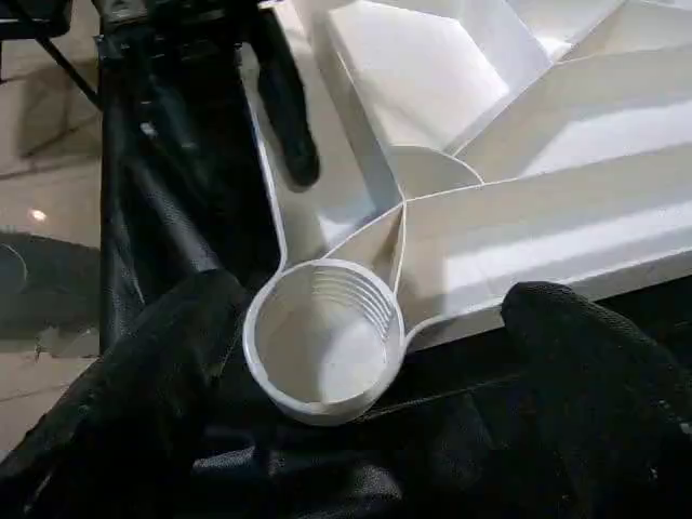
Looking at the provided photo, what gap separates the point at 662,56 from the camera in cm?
28.3

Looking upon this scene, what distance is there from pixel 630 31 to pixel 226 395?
37.7 centimetres

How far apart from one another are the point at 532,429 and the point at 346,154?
0.17 metres

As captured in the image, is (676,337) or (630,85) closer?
(676,337)

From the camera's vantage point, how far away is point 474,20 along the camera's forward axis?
0.29m

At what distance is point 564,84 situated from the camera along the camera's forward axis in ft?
0.86

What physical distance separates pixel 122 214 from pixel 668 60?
352 millimetres

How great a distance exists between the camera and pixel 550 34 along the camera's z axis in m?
0.30

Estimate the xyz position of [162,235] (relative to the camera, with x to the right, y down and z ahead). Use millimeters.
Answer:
(-84, -13, 193)

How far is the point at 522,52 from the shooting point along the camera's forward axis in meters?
0.27

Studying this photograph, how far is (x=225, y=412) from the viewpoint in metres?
0.16

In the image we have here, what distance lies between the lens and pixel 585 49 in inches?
11.76

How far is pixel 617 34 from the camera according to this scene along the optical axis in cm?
31.5

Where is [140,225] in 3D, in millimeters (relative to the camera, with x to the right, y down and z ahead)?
(-95, -17, 195)

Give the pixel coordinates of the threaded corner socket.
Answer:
(325, 342)

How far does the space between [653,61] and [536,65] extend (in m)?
0.09
